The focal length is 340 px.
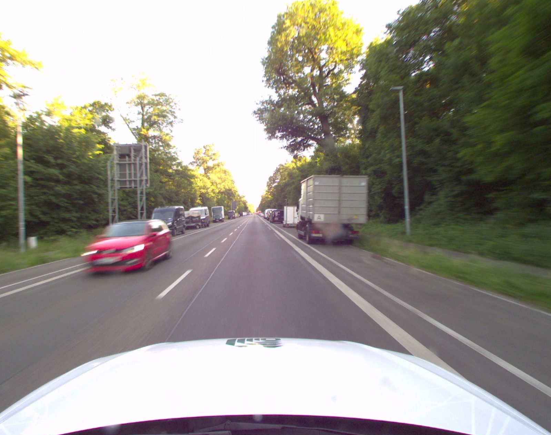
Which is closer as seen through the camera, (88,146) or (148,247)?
(148,247)

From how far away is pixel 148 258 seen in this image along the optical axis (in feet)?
31.5

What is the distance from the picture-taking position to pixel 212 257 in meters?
11.7

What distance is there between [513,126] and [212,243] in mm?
13415

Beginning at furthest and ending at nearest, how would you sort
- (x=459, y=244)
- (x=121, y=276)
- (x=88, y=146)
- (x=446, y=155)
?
(x=88, y=146) → (x=446, y=155) → (x=459, y=244) → (x=121, y=276)

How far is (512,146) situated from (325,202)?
22.2 ft

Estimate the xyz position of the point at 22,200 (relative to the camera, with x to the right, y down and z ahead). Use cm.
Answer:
(-1404, -94, 1743)

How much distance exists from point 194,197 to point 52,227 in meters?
43.9

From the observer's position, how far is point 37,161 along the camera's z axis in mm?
22449

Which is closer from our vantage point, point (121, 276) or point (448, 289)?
point (448, 289)

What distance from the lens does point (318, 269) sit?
915 centimetres

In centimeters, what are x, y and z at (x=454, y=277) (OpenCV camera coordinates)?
(420, 141, 837)

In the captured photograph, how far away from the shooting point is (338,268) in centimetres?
935

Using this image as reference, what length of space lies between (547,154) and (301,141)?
2852 cm

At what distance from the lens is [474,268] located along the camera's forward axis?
8636 mm

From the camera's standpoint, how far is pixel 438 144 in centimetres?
1851

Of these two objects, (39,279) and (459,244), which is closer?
(39,279)

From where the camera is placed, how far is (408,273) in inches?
353

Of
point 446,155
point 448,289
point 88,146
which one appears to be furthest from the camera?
point 88,146

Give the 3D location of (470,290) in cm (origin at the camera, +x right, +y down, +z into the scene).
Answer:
(383, 142, 704)

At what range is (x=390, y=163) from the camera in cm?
2234

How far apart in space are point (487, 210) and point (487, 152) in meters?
9.69

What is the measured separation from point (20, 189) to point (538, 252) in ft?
86.6
